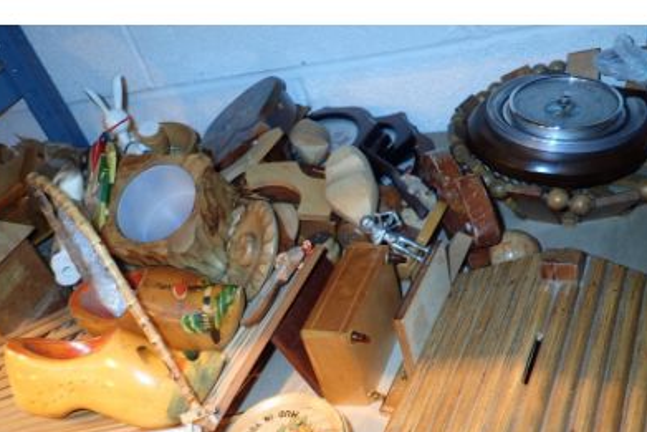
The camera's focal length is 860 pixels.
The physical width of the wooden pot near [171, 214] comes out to 11.2 centimetres.
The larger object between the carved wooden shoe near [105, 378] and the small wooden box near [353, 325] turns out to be the carved wooden shoe.
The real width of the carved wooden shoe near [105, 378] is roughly 6.9 centimetres.
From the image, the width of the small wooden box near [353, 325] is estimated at 7.3 centimetres.
